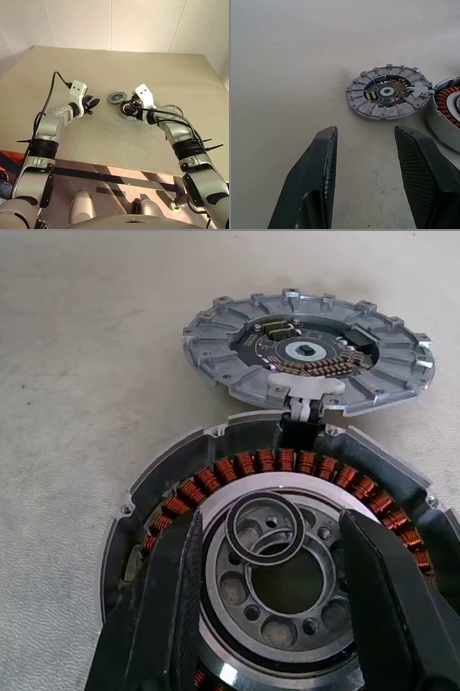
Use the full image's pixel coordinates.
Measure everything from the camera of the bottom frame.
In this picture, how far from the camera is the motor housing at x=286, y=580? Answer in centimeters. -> 10.7 cm
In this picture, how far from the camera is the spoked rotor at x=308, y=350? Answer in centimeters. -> 16.0 cm
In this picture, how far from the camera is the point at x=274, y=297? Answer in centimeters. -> 18.8 cm
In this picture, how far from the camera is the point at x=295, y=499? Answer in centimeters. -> 11.6 cm
